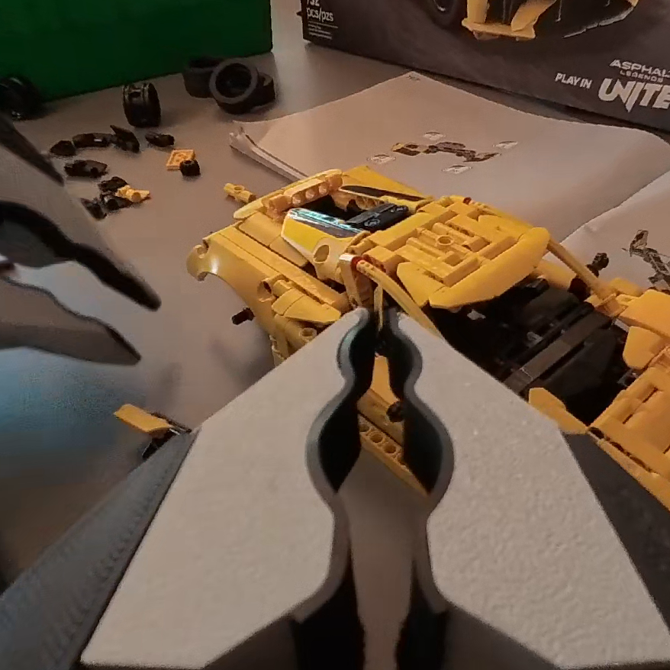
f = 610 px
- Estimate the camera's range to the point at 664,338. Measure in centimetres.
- 22.7 centimetres
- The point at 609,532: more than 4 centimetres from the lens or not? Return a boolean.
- true
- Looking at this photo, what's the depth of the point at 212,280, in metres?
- 0.357 metres
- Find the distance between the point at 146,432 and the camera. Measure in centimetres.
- 26.5 centimetres
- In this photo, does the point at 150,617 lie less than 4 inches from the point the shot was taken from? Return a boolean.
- true
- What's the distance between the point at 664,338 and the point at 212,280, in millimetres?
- 235 millimetres
